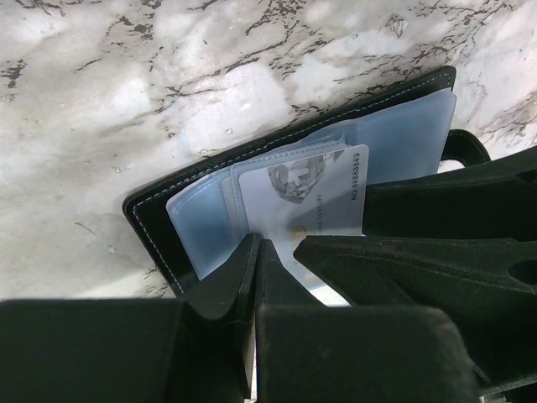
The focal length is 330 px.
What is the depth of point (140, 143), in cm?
10.9
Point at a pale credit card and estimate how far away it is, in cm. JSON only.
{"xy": [295, 199], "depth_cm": 14.3}
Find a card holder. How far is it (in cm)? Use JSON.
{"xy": [144, 207], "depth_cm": 11.9}
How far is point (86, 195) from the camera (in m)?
0.110
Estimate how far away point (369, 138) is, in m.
0.147
